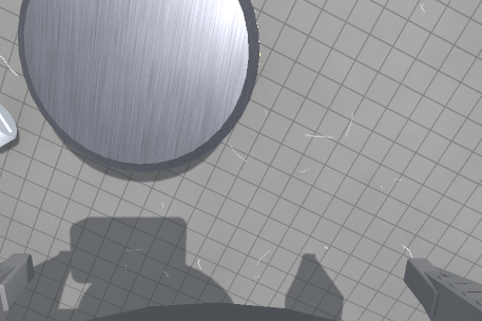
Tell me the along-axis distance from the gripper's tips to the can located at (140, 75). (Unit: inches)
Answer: 2.0 in.
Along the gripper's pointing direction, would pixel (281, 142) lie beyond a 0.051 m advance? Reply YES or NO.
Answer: YES.
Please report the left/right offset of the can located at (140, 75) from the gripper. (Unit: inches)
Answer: Roughly 1.1 in left for the can located at (140, 75).
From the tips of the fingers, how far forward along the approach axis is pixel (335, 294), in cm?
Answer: 8.1 cm forward.
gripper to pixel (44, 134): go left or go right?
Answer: Going by the photo, left.
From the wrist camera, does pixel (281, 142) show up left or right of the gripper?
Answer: Pixel (281, 142)? right.
